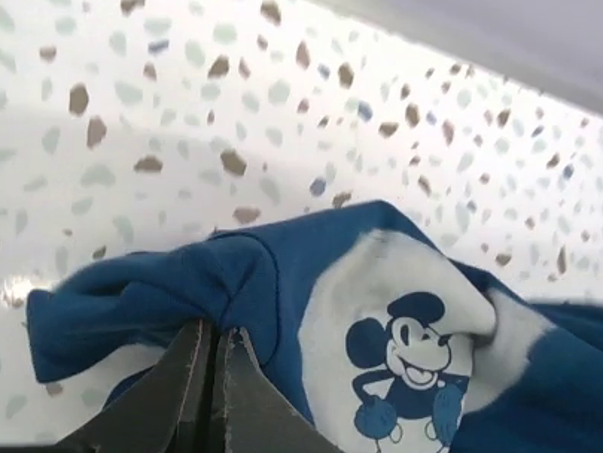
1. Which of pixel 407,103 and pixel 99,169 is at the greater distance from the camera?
pixel 407,103
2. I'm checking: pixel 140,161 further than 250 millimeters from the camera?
yes
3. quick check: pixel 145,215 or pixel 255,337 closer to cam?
pixel 255,337
